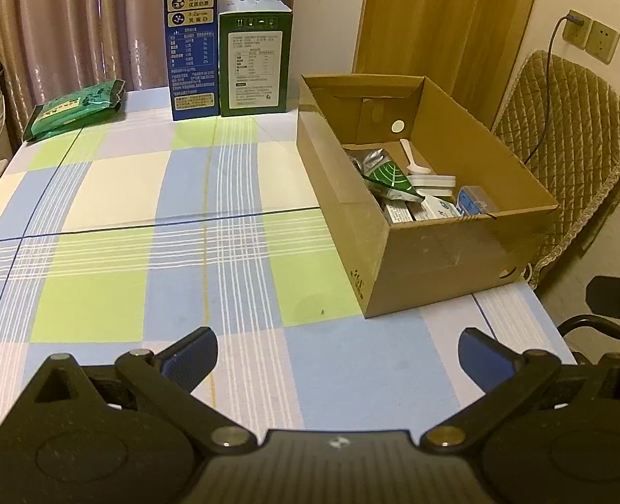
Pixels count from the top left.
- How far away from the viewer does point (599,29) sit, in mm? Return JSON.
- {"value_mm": 542}
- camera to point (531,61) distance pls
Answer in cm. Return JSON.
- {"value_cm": 73.4}
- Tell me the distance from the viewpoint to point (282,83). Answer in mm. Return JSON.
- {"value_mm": 621}
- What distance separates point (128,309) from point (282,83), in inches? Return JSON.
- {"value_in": 18.5}
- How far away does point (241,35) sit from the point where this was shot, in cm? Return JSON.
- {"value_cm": 53.3}
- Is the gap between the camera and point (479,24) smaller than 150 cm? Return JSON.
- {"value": true}
